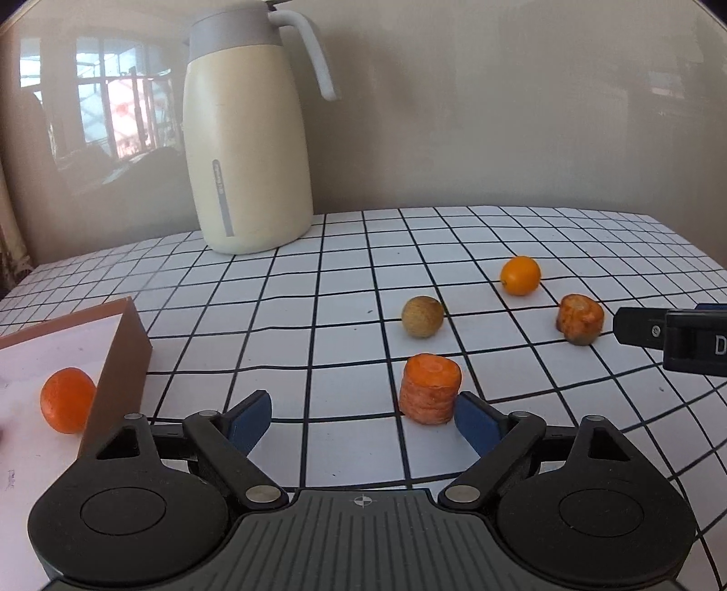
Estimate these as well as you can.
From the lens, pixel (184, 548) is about 41 mm away.
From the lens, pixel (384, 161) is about 419 mm away.
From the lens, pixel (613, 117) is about 366 mm away.
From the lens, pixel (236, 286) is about 286 mm away.
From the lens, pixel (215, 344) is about 221 mm away.
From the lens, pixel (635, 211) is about 455 mm away.
